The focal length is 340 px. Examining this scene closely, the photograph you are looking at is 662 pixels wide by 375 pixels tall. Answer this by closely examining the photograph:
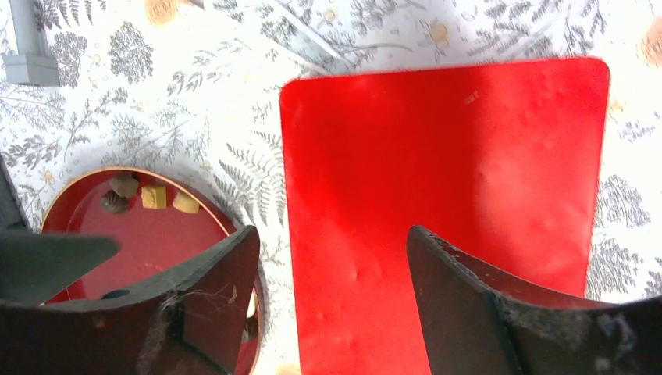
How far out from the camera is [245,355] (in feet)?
1.216

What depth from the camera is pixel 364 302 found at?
0.840 ft

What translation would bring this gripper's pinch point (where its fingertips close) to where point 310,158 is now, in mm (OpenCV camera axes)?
(-17, -43, 98)

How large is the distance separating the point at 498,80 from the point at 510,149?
1.73 inches

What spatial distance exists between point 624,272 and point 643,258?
0.017 m

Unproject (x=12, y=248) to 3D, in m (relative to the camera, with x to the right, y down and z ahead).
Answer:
(-0.194, 0.034, 0.201)

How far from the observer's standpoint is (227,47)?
0.322 meters

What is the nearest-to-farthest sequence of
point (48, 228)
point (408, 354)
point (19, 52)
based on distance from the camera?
point (408, 354) < point (19, 52) < point (48, 228)

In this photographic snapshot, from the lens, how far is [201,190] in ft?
1.172

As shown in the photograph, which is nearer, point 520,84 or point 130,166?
point 520,84

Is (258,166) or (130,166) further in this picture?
(130,166)

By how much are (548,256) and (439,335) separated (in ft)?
0.510

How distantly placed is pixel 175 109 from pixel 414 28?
24.7 centimetres

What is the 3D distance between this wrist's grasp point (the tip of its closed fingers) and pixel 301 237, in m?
0.114

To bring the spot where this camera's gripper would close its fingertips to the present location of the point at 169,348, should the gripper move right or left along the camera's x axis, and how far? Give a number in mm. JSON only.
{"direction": "left", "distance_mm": 34}

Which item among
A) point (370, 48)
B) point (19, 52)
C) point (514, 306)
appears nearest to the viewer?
point (514, 306)

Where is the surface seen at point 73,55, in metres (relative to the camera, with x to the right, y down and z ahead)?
(-0.290, -0.151, 0.371)

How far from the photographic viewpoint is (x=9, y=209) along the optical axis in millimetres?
422

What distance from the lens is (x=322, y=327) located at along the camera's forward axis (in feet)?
0.885

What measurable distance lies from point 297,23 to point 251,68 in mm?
59

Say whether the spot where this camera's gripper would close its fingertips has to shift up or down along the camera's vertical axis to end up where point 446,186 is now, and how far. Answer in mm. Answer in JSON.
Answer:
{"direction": "up", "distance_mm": 22}

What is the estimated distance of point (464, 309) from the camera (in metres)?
0.083

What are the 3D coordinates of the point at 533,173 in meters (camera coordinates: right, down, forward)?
(0.126, -0.011, 0.211)

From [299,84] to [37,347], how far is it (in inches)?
8.62

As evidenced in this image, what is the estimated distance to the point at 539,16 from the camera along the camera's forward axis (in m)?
0.252

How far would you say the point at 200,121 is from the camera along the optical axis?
343 millimetres

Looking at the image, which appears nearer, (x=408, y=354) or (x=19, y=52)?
(x=408, y=354)
